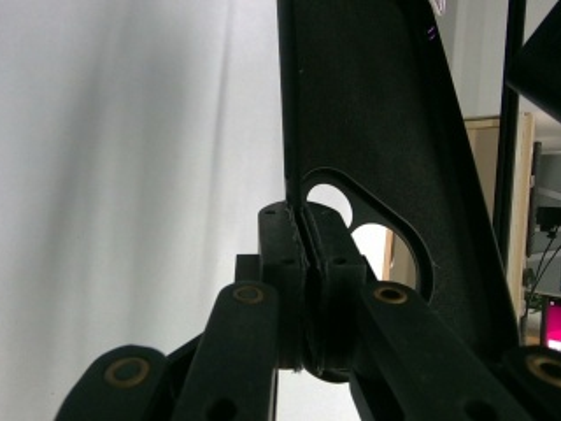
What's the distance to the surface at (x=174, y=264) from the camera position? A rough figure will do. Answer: 8 inches
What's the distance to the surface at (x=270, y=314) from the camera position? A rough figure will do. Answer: 3 inches
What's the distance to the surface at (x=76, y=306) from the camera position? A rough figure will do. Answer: 6 inches
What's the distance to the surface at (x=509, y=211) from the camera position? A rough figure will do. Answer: 41 inches
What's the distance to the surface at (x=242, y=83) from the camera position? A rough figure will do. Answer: 9 inches
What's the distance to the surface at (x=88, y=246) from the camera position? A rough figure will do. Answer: 6 inches
